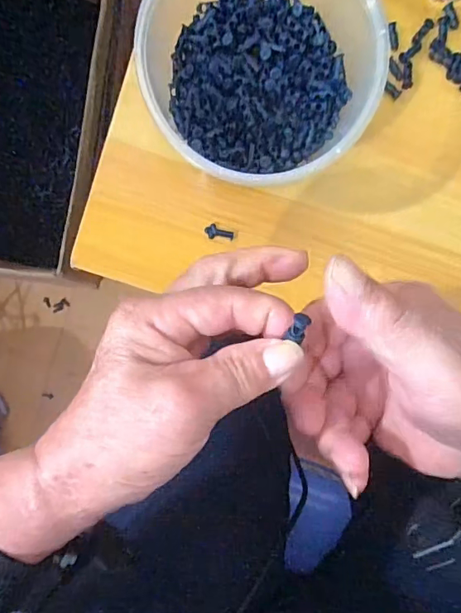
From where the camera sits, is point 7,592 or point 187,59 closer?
point 7,592

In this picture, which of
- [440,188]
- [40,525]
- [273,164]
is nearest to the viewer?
[40,525]

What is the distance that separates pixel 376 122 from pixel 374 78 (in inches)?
2.28

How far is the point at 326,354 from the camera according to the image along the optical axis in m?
0.23

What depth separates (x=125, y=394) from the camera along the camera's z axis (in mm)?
176

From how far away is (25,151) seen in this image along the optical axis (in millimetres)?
849

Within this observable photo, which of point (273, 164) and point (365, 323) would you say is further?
point (273, 164)

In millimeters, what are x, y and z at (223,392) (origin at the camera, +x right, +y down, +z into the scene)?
(-3, 36, 184)

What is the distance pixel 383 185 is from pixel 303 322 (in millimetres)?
196

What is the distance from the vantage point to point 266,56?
0.32m

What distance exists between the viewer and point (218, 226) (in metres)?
0.34

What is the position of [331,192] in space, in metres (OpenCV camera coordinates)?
(0.071, -0.079, 0.347)

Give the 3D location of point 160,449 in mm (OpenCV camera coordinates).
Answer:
(-27, 56, 173)

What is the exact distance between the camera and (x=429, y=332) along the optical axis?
0.18 metres

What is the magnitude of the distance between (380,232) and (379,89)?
0.10m

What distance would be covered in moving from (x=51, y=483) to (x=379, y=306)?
0.477 ft

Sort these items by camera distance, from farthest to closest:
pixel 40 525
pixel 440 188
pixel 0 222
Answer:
pixel 0 222 → pixel 440 188 → pixel 40 525

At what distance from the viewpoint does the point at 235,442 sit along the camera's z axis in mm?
390

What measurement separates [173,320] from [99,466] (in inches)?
2.58

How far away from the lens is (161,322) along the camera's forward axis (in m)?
0.19

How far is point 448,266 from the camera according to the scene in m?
0.36

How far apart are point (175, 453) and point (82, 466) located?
0.123 ft

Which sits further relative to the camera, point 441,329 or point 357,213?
point 357,213
